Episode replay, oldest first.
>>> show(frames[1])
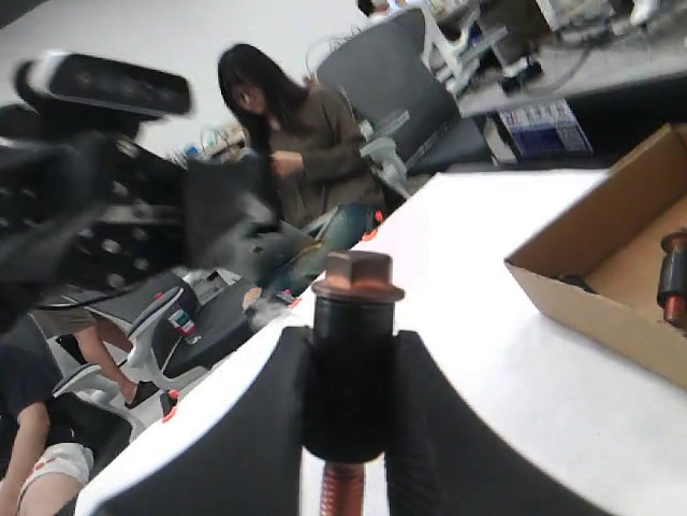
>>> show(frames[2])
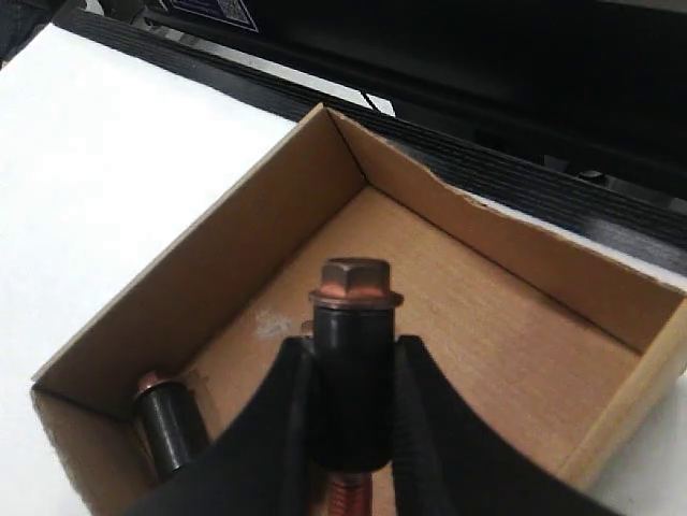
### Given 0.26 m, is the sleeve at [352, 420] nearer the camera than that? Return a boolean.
true

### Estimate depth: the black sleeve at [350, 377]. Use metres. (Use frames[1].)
0.109 m

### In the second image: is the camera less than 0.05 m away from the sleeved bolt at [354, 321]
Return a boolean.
false

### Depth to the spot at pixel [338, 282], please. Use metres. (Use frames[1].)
0.114 m

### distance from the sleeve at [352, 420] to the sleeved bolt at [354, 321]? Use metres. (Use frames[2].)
0.020 m

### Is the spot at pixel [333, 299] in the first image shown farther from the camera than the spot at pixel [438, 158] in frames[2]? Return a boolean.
false

